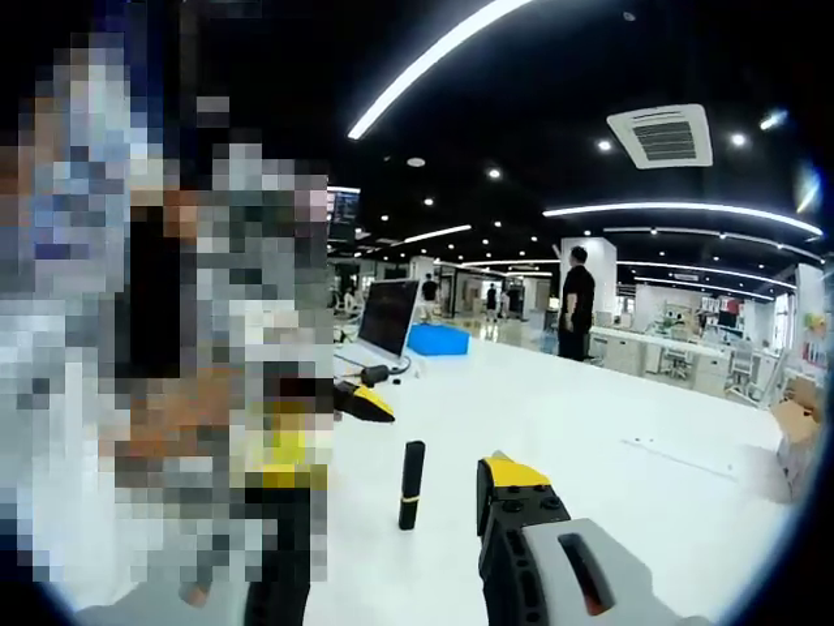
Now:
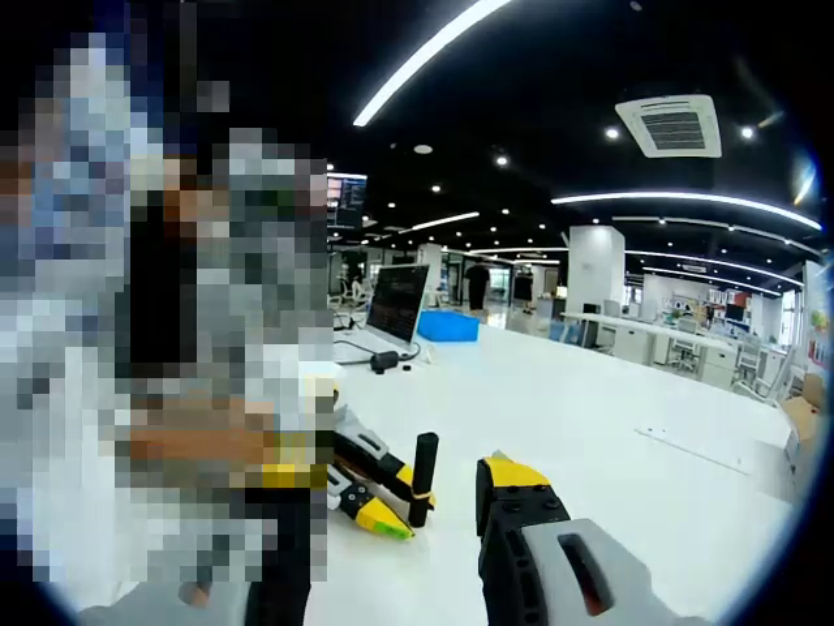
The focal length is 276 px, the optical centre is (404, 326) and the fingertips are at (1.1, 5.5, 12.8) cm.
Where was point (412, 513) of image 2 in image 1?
[402, 516]
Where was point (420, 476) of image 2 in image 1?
[409, 481]
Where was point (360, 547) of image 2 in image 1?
[352, 549]
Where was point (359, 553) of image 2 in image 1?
[351, 555]
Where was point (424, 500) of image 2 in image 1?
[413, 503]
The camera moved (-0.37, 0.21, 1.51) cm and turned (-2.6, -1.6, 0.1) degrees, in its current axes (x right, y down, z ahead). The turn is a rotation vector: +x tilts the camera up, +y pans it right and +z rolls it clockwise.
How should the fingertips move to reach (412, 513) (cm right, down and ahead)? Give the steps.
In image 1: (402, 516)
Lens distortion: too large to triangulate
Depth by eye ≈ 20.1 cm
Right of the camera ≈ 0.7 cm
Down from the camera ≈ 16.3 cm
From the fingertips = (right, down, depth) − fingertips = (0.7, 16.3, 20.1) − (1.1, 5.5, 12.8) = (-0.4, 10.8, 7.3) cm
If I closed now, would that point be between the fingertips? no
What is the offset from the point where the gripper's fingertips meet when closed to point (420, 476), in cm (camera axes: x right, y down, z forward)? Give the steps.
In image 1: (409, 481)
Lens distortion: too large to triangulate
Depth by eye ≈ 18.6 cm
Right of the camera ≈ 1.2 cm
Down from the camera ≈ 11.3 cm
From the fingertips = (right, down, depth) − fingertips = (1.2, 11.3, 18.6) − (1.1, 5.5, 12.8) = (0.1, 5.8, 5.8) cm
If I closed now, would that point be between the fingertips? no
